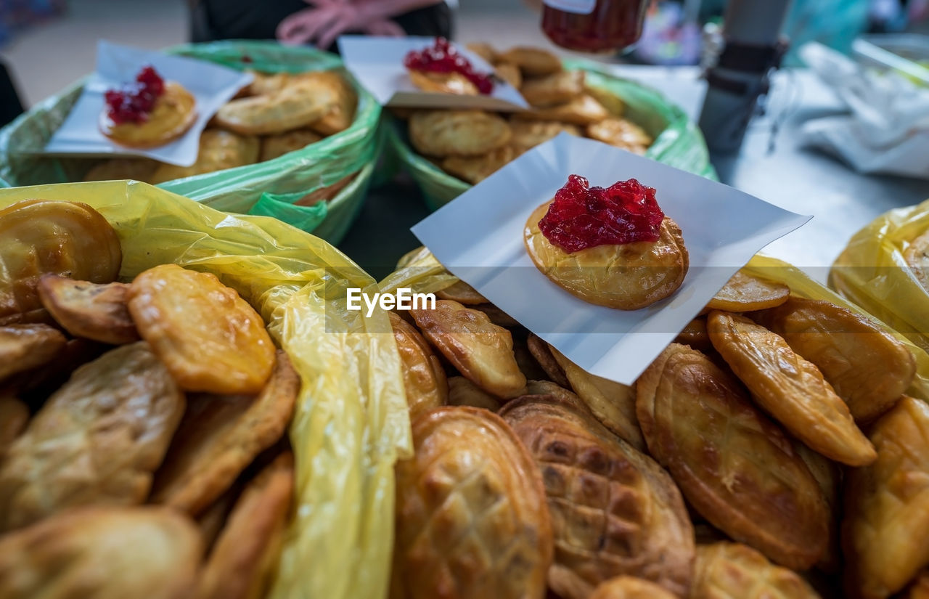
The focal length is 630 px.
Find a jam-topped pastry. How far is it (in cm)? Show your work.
Location: (607, 243)
Edge pixels: (528, 217), (686, 271)
Size in the image = sqrt((686 - 528)**2 + (271 - 217)**2) = 167 px
True size ~ 7.3 cm
Depth = focal length * true size / size in the image = 630 * 7.3 / 167 = 27.5 cm
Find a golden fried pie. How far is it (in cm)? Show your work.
Location: (730, 459)
Edge pixels: (652, 362), (818, 559)
Size in the image = sqrt((818 - 652)**2 + (559 - 362)**2) = 258 px
True size ~ 9.6 cm
Depth = focal length * true size / size in the image = 630 * 9.6 / 258 = 23.4 cm
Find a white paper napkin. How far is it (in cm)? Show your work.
Location: (565, 315)
Edge pixels: (420, 239), (799, 226)
Size in the image = sqrt((799 - 420)**2 + (239 - 226)**2) = 379 px
True size ~ 17.7 cm
Depth = focal length * true size / size in the image = 630 * 17.7 / 379 = 29.4 cm
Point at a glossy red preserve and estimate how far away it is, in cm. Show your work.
Location: (601, 215)
Edge pixels: (539, 221), (663, 212)
Size in the image = sqrt((663 - 539)**2 + (221 - 212)**2) = 124 px
True size ~ 5.5 cm
Depth = focal length * true size / size in the image = 630 * 5.5 / 124 = 27.9 cm
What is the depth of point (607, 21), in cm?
38.8
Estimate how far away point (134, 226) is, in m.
0.283
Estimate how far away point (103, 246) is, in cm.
26.9
